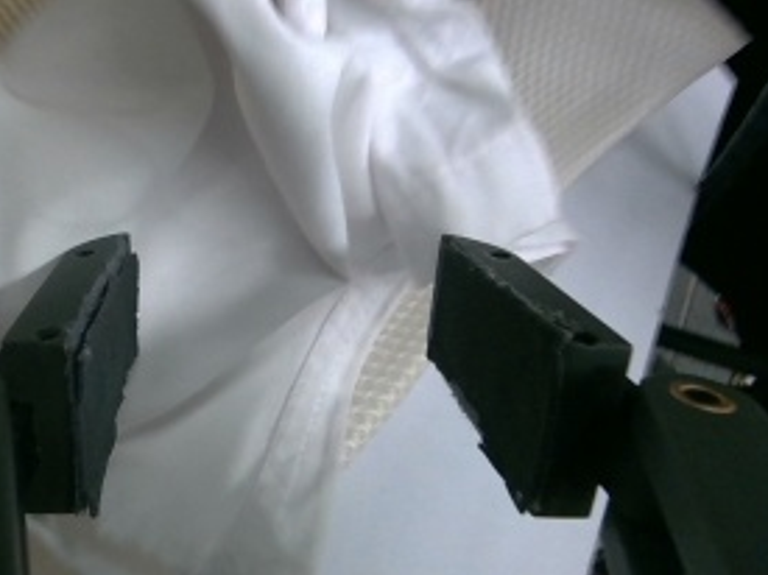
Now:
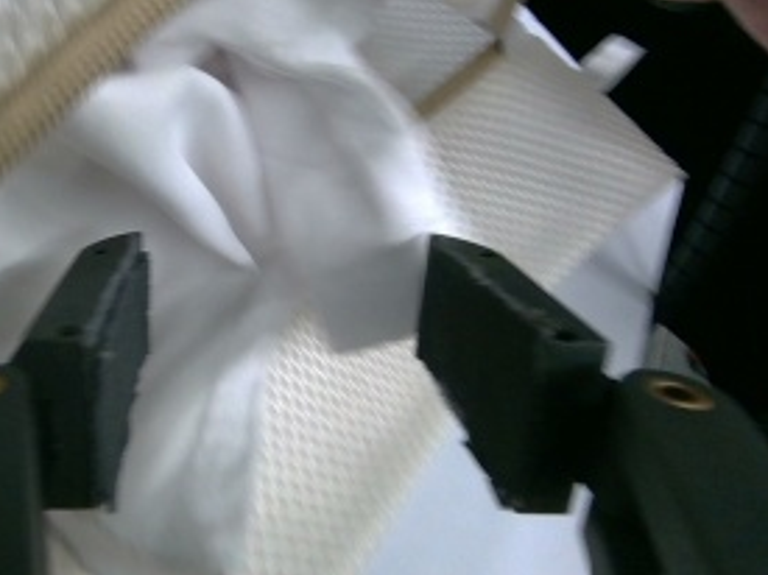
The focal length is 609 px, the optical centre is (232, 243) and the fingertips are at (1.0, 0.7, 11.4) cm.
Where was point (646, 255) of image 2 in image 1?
[693, 142]
